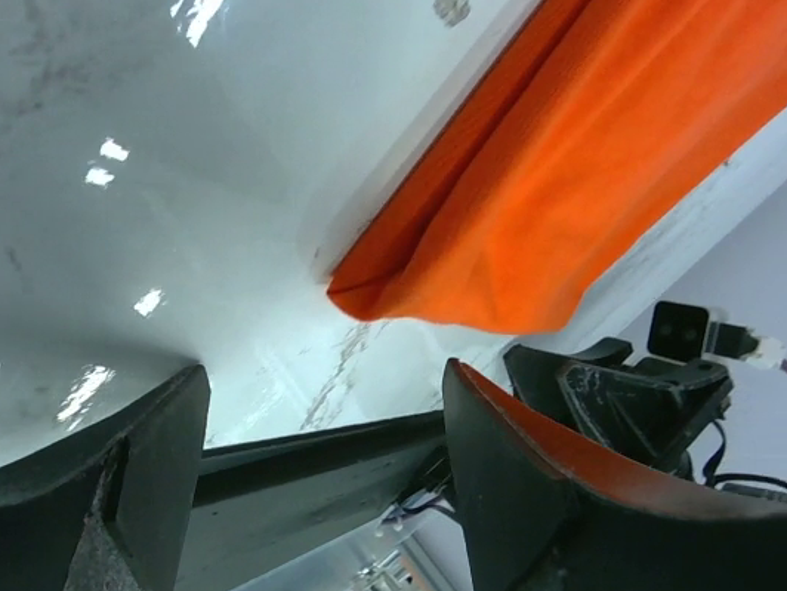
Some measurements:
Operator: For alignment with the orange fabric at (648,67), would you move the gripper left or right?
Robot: right
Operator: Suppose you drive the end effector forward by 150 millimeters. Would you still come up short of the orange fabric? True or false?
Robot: false
